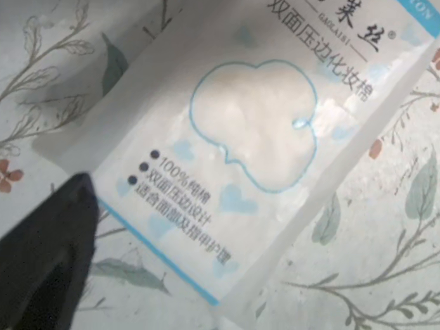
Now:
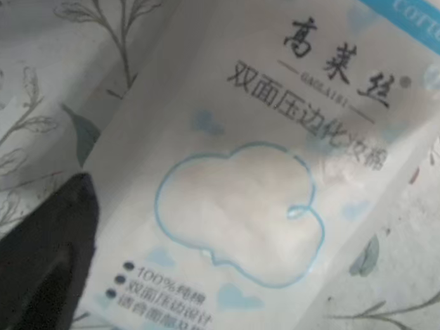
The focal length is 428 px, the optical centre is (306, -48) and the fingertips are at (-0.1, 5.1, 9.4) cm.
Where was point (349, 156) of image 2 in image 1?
[345, 84]
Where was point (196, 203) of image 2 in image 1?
[223, 103]
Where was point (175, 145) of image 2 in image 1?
[218, 50]
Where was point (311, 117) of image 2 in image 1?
[322, 48]
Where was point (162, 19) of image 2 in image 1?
out of view
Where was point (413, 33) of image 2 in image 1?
[400, 1]
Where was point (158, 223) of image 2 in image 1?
[189, 115]
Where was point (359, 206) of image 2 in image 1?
[346, 131]
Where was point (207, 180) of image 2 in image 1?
[236, 84]
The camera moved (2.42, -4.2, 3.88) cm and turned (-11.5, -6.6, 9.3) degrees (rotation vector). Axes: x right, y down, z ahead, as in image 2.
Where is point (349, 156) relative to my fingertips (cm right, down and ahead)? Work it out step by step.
Same point in image 1: (345, 84)
Lens distortion: small
Without the rotation = (345, 84) rotated by (11.5, 6.6, -9.3) degrees = (407, -16)
Shift in y = -16 - 156 = -172 px
Pixels from centre = -16 - (-48) = 32 px
Depth = (focal length × move down - pixels from centre × move ahead) / shift = (428 × (-4.2) - 32 × 3.88) / (-172) = (-1797.6 - 124.16) / (-172) = -1921.76 / (-172) = 11.2 cm
Right of the camera ≈ 1.1 cm
Down from the camera ≈ 5.0 cm
From the fingertips = (right, down, depth) - fingertips = (1.1, 5.0, 11.2) - (-0.1, 5.1, 9.4) = (1.2, -0.1, 1.8) cm
Between the fingers? no
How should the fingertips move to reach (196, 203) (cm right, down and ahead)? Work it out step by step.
Same point in image 1: (223, 103)
Lens distortion: small
Without the rotation = (223, 103) rotated by (11.5, 6.6, -9.3) degrees = (293, 17)
Shift in y = 17 - 203 = -186 px
Pixels from centre = 17 - (-48) = 65 px
Depth = (focal length × move down - pixels from centre × move ahead) / shift = (428 × (-4.2) - 65 × 3.88) / (-186) = (-1797.6 - 252.2) / (-186) = -2049.8 / (-186) = 11.0 cm
Right of the camera ≈ -2.8 cm
Down from the camera ≈ 6.1 cm
From the fingertips = (right, down, depth) - fingertips = (-2.8, 6.1, 11.0) - (-0.1, 5.1, 9.4) = (-2.7, 1.0, 1.6) cm
Between the fingers? maybe
